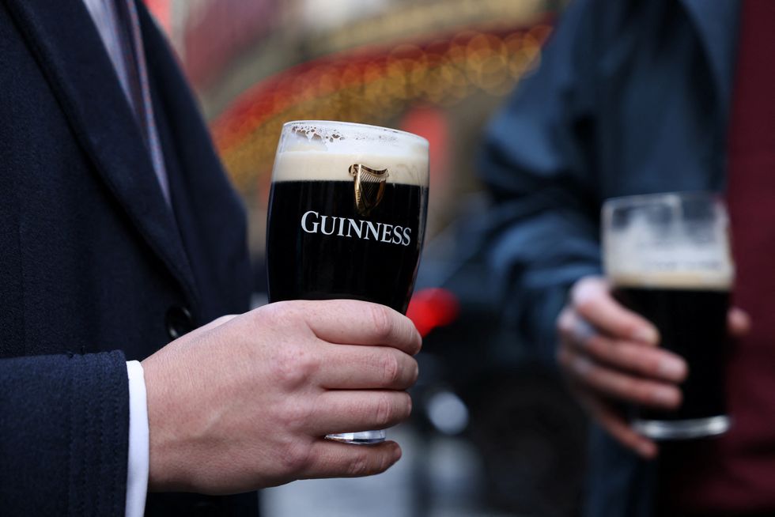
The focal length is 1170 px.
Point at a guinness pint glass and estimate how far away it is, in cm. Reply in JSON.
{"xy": [347, 218], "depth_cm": 59.0}
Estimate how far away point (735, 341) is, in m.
0.84
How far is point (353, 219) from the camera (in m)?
0.59
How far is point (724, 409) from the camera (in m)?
0.81
